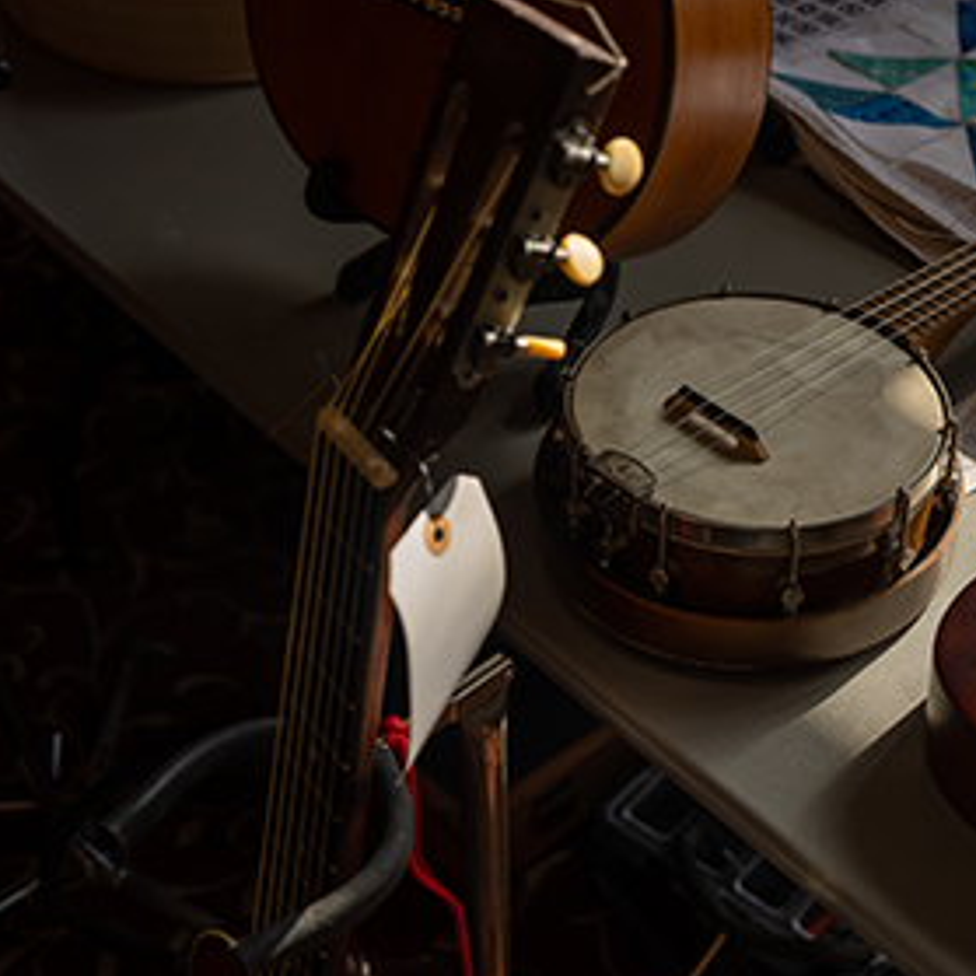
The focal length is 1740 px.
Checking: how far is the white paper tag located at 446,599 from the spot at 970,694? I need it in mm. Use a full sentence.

distance from the white paper tag located at 446,599 to the spot at 970,694 is roughly 232mm

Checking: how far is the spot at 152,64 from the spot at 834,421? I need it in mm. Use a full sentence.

distance from the spot at 152,64 to the spot at 834,421 is roughly 633mm

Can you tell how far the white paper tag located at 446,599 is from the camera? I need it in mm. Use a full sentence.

The camera is separated from the white paper tag located at 446,599 by 596mm.

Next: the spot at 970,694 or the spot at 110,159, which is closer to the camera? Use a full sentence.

Looking at the spot at 970,694 and the spot at 110,159, the camera sits closer to the spot at 970,694.

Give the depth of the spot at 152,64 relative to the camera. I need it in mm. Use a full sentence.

The camera sees the spot at 152,64 at a depth of 1182mm.

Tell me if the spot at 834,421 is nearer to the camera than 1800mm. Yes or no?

yes

